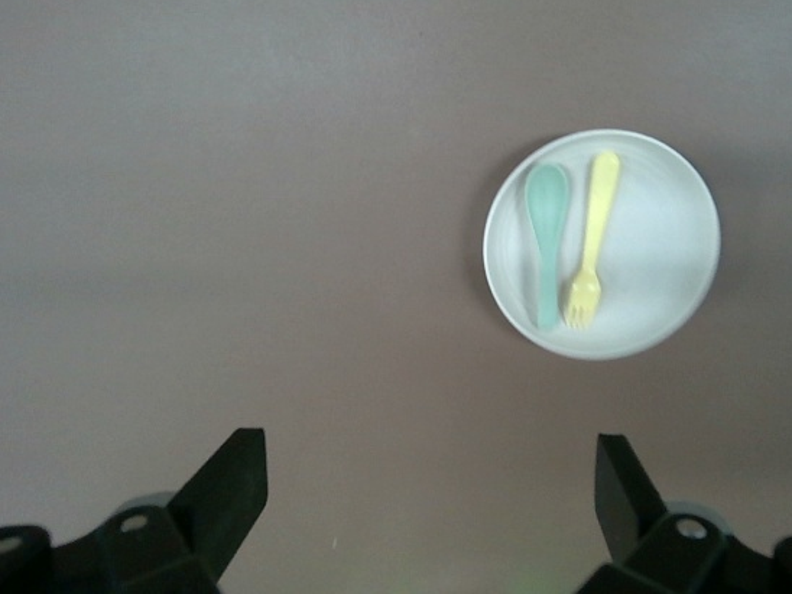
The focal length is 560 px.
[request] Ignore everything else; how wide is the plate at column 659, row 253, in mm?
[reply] 202 millimeters
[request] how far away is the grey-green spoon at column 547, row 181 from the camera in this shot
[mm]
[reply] 466 millimeters
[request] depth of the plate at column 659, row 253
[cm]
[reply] 49.3 centimeters
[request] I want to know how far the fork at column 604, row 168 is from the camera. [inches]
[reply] 18.5 inches
